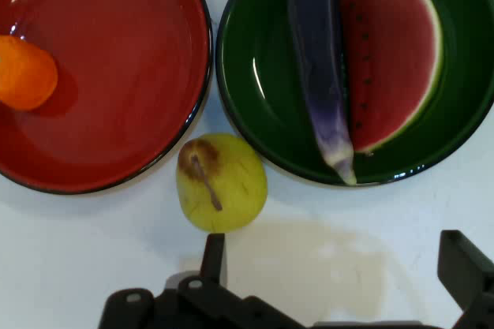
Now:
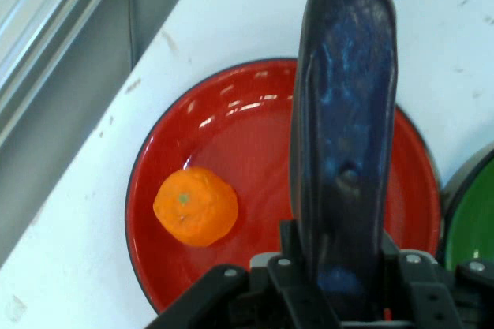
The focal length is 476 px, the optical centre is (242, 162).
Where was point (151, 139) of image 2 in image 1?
out of view
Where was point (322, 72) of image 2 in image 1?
out of view
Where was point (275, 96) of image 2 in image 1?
out of view
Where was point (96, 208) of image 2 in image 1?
out of view
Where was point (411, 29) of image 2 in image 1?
out of view
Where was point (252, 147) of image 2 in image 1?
[64, 18]
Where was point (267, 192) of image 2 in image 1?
[83, 53]
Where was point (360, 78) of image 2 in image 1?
out of view
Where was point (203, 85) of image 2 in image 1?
out of view
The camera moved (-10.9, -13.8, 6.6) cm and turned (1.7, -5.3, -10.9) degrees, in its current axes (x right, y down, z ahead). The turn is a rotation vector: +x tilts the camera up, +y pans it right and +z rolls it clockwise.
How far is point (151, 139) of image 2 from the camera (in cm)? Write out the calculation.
Same point in image 1: out of view, so can't triangulate
Depth ≈ 38.7 cm
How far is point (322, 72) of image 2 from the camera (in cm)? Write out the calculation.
Same point in image 1: out of view, so can't triangulate
Depth ≈ 13.6 cm
